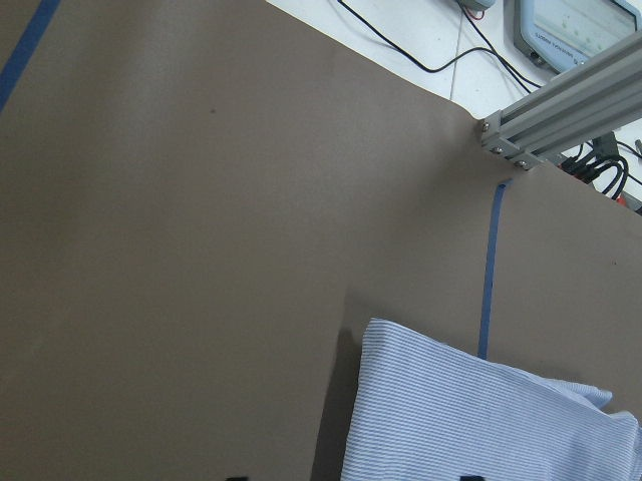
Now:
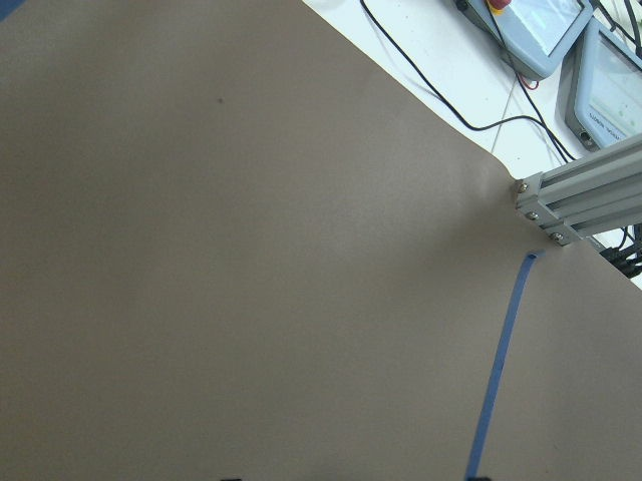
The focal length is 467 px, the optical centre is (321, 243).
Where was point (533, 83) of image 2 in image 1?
[479, 13]
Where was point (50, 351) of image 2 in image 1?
[137, 351]
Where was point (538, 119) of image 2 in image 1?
[488, 48]
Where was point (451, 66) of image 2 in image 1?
[401, 15]
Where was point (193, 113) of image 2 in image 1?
[194, 128]
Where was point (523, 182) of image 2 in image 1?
[484, 122]
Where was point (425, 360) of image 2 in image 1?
[428, 293]
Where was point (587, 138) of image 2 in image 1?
[536, 57]
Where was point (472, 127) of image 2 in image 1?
[431, 70]
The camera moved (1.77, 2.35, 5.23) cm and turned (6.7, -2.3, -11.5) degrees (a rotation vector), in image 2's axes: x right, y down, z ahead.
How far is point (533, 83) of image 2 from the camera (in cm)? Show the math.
Match in image 1: (479, 13)
Lens distortion: small
Corrected for the turn = (479, 13) rotated by (-6.7, 2.3, 11.5) degrees = (529, 110)
Disparity in y = 110 − 83 = 27 px
Pixels from centre = 110 − 243 = -133 px
Depth = (focal length × move down − pixels from centre × move ahead) ÷ disparity = (467 × 2.35 − (-133) × 5.23) ÷ 27 = (1097.45 − (-695.59)) ÷ 27 = 1793.04 ÷ 27 = 66.4 cm
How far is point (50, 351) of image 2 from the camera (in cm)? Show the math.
Match in image 1: (137, 351)
Lens distortion: small
Corrected for the turn = (137, 351) rotated by (-6.7, 2.3, 11.5) degrees = (130, 370)
Disparity in x = 130 − 50 = 80 px
Pixels from centre = 130 − 321 = -191 px
Depth = (focal length × move right − pixels from centre × move ahead) ÷ disparity = (467 × 1.77 − (-191) × 5.23) ÷ 80 = (826.59 − (-998.93)) ÷ 80 = 1825.52 ÷ 80 = 22.8 cm
